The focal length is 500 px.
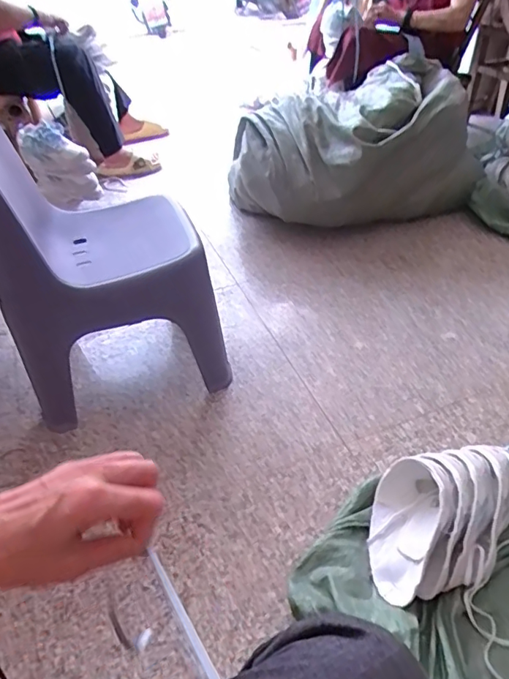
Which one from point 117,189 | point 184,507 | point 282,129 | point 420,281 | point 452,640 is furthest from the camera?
point 117,189

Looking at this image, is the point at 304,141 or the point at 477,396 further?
the point at 304,141

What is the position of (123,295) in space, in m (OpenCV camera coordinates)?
(-0.231, -0.076, 0.875)

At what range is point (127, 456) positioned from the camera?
0.37m

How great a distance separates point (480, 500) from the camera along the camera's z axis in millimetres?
779

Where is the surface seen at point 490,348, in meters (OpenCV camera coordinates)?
(0.572, 0.022, 1.207)

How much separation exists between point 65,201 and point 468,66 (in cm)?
190.8

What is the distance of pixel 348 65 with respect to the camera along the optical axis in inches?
78.35

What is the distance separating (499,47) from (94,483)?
8.671 ft

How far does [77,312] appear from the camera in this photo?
2.810 feet

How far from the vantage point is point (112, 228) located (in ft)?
3.39

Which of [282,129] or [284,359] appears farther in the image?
[282,129]

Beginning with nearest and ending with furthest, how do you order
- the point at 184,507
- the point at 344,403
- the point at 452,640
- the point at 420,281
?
the point at 452,640, the point at 184,507, the point at 344,403, the point at 420,281

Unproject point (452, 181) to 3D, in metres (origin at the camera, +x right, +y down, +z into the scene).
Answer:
(0.643, -0.515, 1.619)

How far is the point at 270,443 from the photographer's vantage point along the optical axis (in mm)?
1012

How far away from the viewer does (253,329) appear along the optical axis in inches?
49.61

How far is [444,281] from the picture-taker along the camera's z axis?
4.612 feet

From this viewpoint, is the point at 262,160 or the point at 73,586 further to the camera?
the point at 262,160

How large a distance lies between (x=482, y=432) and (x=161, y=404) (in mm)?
674

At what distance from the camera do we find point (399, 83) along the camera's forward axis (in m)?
1.61

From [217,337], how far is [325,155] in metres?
0.74

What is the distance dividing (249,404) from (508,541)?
545mm

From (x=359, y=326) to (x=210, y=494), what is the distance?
0.60 metres
